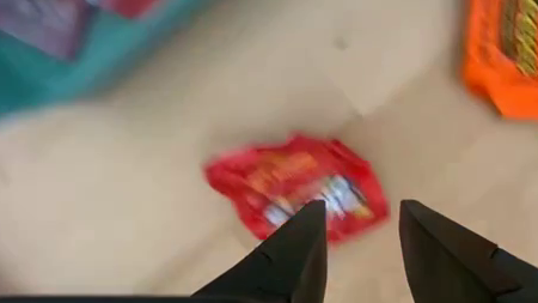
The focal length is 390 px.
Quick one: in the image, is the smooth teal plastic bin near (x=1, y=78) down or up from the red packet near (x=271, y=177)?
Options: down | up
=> up
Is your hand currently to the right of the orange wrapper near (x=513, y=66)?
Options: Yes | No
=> No
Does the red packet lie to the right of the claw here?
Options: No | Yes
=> No
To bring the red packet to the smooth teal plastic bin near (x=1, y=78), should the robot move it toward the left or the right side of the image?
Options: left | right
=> left
